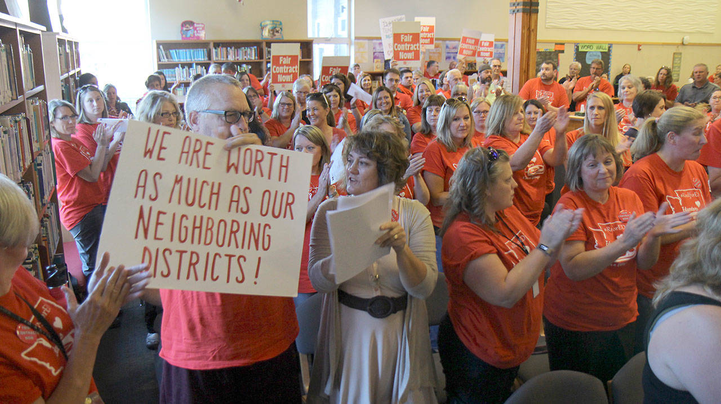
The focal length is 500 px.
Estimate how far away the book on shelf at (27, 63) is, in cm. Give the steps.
Edges: (23, 37), (29, 90)
Actual size ≈ 35.3 cm
Size in the image = √((29 − 23)² + (90 − 37)²) = 53 px
Depth = focal length × actual size / size in the image = 500 × 35.3 / 53 = 333.0 cm
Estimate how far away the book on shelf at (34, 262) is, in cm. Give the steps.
Edges: (34, 243), (40, 280)
Actual size ≈ 20.9 cm
Size in the image = √((40 − 34)² + (280 − 243)²) = 37 px
Depth = focal length × actual size / size in the image = 500 × 20.9 / 37 = 282.4 cm
